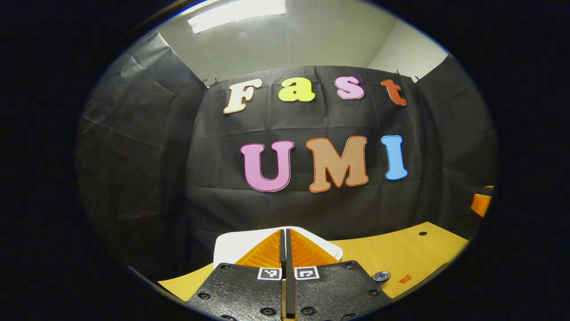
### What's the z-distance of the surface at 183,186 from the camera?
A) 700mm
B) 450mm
A) 700mm

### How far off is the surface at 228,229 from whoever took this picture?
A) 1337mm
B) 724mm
B) 724mm

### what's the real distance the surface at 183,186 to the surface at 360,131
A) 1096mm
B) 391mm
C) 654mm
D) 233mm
A) 1096mm

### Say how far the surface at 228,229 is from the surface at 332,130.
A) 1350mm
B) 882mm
B) 882mm

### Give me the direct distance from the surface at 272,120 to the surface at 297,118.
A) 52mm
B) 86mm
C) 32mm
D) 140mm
D) 140mm

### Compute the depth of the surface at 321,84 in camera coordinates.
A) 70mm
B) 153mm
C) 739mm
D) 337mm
C) 739mm

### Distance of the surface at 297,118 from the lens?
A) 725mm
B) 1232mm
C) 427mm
A) 725mm

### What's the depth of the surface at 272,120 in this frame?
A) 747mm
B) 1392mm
A) 747mm

